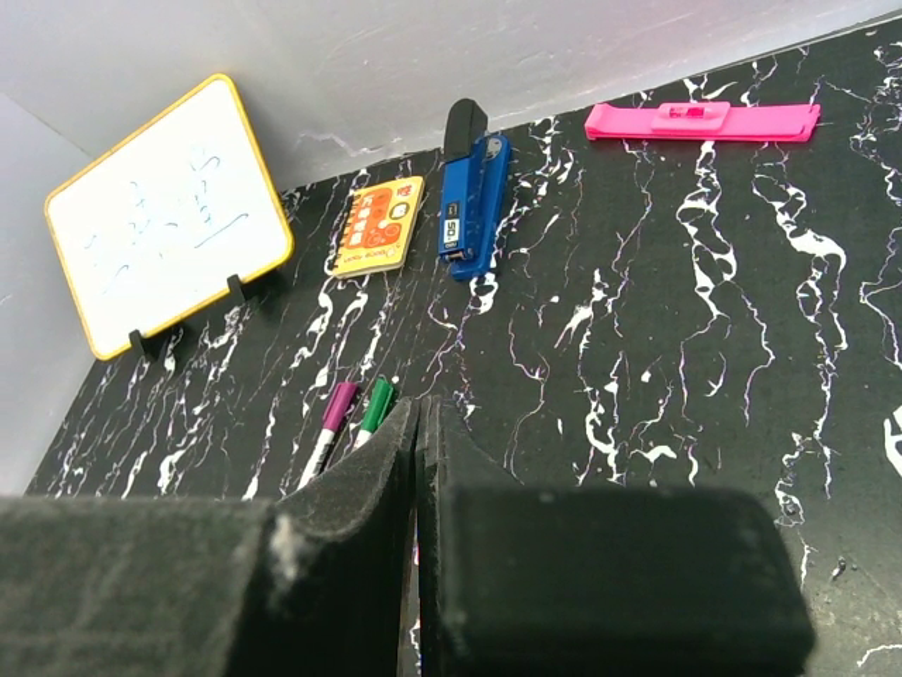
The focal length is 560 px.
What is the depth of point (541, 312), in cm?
39.1
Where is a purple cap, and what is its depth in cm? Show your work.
Location: (340, 402)
Endpoints: (328, 428), (348, 382)
Apparent size = √((348 - 328)² + (428 - 382)²) = 50 px
Physical size ≈ 3.8 cm
Distance from the camera = focal length × physical size / apparent size = 560 × 3.8 / 50 = 42.6 cm
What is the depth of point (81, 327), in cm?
72.1
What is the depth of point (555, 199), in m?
0.437
